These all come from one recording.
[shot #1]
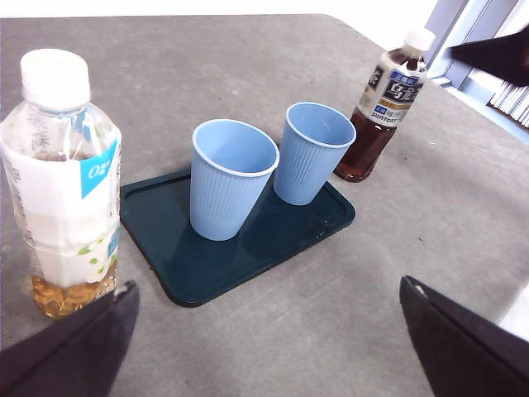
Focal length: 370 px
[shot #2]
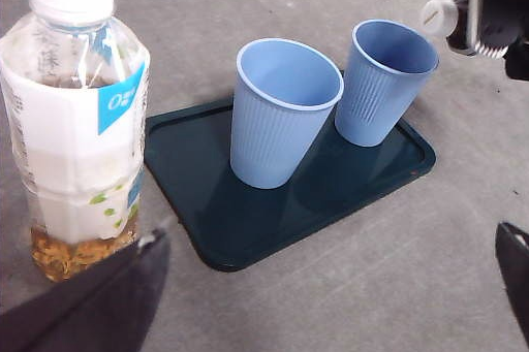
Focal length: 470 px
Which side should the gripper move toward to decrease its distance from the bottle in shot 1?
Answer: left
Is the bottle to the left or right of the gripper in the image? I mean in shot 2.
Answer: left
